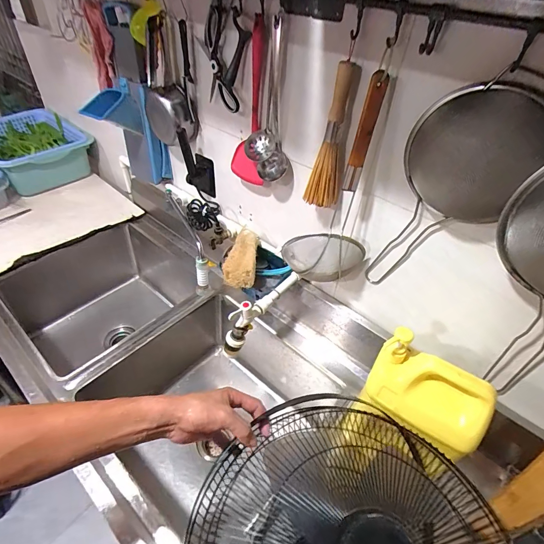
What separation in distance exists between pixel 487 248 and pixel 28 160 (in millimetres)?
1451

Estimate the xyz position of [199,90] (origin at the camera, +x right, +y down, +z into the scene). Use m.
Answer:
(-0.181, -0.452, 0.829)

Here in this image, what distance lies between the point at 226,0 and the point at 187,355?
0.976m

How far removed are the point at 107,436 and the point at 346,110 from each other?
0.601 metres

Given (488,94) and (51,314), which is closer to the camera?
(488,94)

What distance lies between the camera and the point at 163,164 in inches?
40.56

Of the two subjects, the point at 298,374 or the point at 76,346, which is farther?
the point at 76,346

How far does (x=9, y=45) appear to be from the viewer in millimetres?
1608

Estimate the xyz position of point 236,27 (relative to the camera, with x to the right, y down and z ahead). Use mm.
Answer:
(-69, -467, 637)

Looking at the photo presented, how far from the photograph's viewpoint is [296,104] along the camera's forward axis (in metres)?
0.670

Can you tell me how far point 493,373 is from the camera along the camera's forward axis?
659 millimetres

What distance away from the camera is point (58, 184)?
1302 millimetres

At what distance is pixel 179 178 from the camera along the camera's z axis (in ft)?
3.421

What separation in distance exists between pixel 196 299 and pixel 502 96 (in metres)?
0.796

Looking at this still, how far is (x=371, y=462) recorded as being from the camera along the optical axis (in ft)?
1.794

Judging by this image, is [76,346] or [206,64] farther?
[76,346]

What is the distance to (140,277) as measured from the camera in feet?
4.539

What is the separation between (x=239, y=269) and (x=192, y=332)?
40.2 cm

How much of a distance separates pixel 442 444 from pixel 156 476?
71.3 centimetres

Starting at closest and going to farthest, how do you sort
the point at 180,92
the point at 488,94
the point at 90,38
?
the point at 488,94, the point at 180,92, the point at 90,38

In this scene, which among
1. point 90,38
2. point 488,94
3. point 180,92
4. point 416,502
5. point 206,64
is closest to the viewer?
point 488,94

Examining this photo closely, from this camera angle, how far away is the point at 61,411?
0.386 m

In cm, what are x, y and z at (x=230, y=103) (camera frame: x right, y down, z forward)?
(-9.1, -36.8, 72.7)
